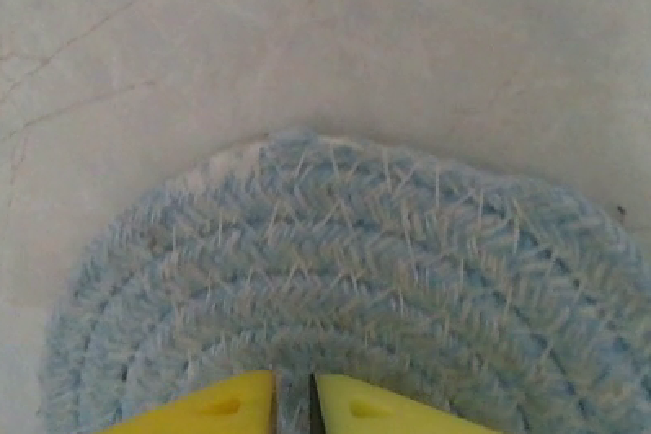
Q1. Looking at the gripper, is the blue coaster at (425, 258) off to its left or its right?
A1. Right

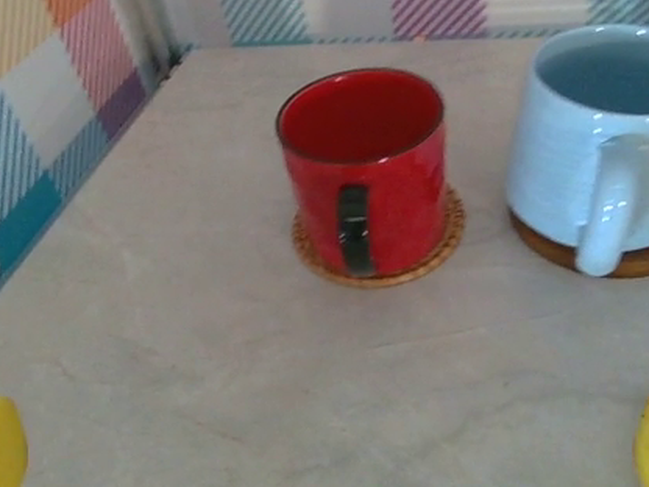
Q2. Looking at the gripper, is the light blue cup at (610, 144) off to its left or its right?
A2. Right

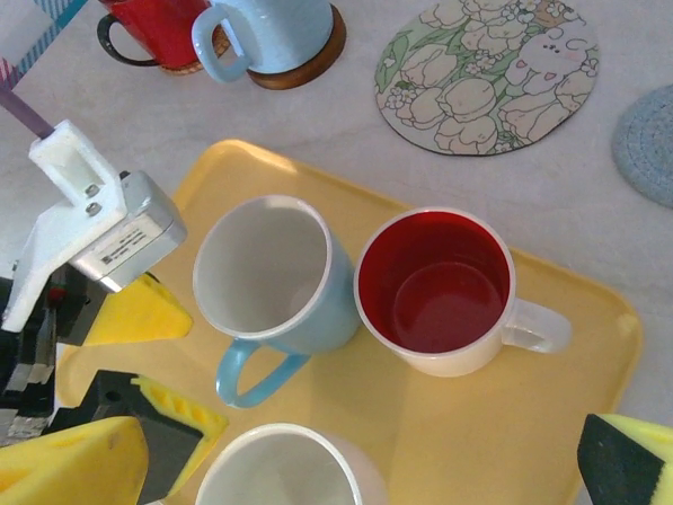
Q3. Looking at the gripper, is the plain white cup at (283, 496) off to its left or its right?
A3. Left

